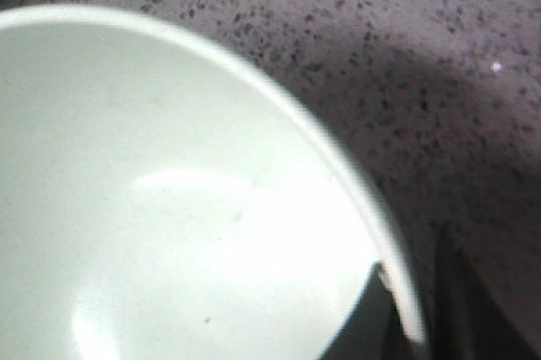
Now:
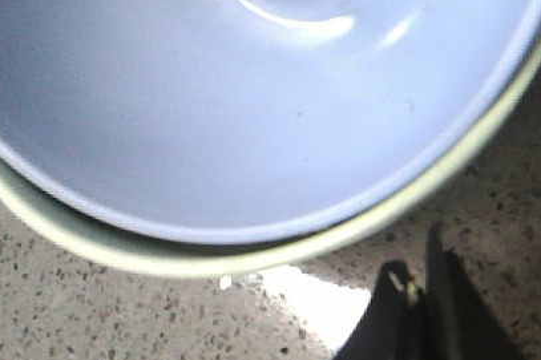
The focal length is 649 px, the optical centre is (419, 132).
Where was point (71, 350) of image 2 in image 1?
out of view
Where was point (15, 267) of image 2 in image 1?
out of view
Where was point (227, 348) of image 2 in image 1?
out of view
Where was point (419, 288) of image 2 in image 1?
on the gripper
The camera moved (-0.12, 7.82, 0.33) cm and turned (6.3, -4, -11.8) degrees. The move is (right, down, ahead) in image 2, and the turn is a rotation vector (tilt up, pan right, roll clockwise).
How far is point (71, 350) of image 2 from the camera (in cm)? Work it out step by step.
In image 1: out of view, so can't triangulate
Depth by eye: about 16.6 cm
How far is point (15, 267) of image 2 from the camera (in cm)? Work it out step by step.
In image 1: out of view, so can't triangulate
Depth by eye: about 17.5 cm
